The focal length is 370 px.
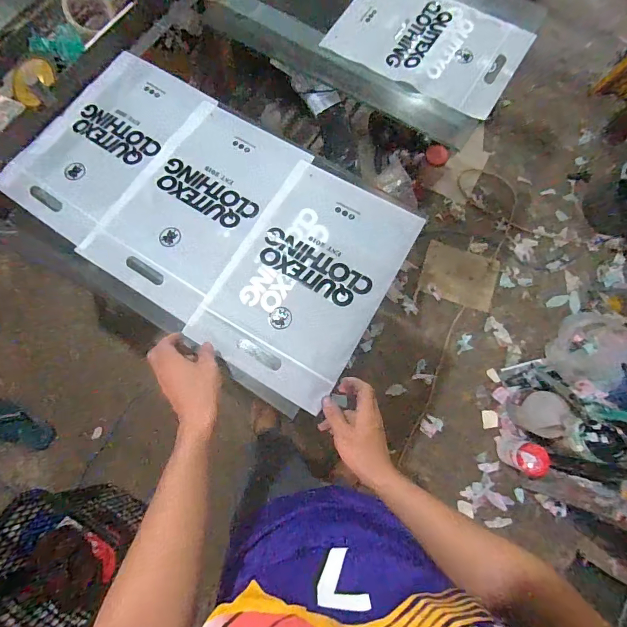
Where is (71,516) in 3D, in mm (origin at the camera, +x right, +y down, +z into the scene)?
(-757, 633, 1206)

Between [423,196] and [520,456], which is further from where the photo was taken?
[423,196]

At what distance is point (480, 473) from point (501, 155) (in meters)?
1.304

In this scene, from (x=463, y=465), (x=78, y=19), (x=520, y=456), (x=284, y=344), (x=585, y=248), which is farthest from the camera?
(x=585, y=248)

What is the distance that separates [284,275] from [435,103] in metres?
0.447

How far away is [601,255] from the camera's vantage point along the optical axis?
1433 millimetres

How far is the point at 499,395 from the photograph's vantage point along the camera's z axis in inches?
53.20

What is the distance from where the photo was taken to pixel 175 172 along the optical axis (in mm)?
658

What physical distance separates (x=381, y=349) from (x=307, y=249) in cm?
92.1

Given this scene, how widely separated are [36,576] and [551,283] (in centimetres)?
197.4

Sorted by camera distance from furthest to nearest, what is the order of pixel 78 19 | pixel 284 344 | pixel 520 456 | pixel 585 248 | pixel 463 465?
pixel 585 248
pixel 463 465
pixel 520 456
pixel 78 19
pixel 284 344

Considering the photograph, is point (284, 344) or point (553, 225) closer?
point (284, 344)

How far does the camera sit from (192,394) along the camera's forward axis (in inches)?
18.68

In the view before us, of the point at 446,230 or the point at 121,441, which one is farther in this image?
the point at 446,230

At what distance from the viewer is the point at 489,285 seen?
1.467 m

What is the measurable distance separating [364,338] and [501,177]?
3.081ft

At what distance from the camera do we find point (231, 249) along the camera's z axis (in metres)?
0.618

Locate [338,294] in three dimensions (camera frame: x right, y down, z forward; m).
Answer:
(0.041, -0.032, 0.594)

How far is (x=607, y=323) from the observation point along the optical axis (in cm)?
136.1

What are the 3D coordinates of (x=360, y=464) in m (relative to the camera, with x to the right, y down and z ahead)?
(0.061, 0.192, 0.482)

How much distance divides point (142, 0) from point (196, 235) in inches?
21.33

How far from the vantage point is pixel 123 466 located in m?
1.338

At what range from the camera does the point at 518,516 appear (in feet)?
4.364
